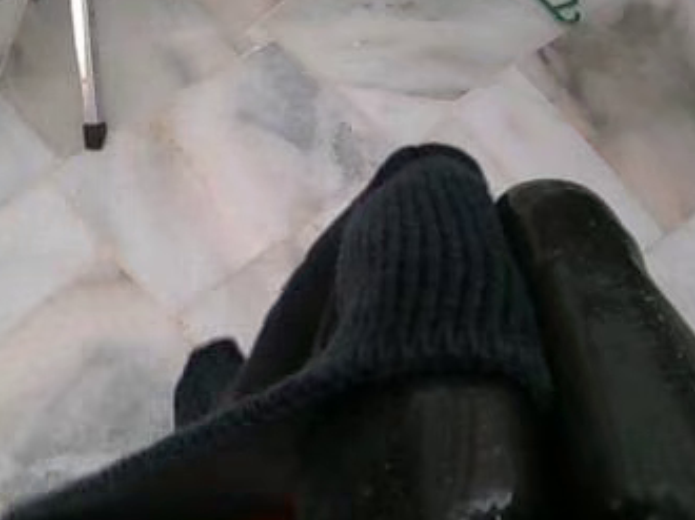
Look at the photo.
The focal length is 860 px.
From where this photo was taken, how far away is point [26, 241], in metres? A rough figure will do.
Approximately 0.97m.
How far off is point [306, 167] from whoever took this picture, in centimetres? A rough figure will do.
Roughly 103cm from the viewpoint.
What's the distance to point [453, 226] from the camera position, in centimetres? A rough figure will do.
It's 7cm away.
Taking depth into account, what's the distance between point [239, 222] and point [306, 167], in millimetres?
Just about 108mm.
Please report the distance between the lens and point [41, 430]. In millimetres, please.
Somewhere near 863mm.
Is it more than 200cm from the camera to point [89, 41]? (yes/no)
No
